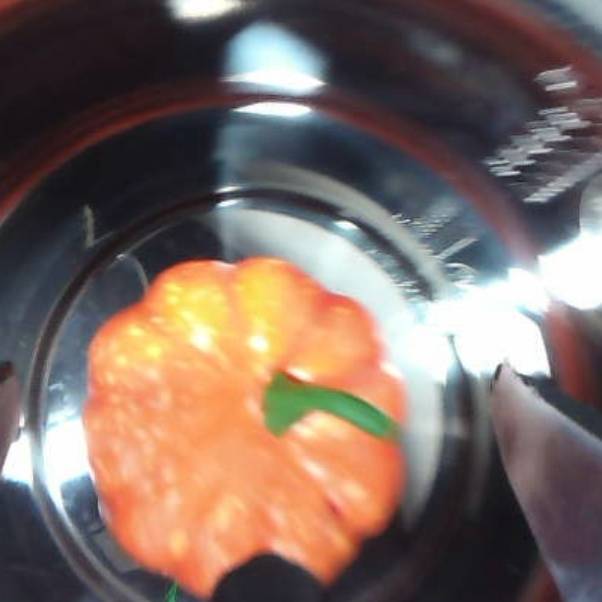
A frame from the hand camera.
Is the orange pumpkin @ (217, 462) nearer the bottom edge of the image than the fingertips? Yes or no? Yes.
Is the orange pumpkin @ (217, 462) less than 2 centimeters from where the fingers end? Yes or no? No.
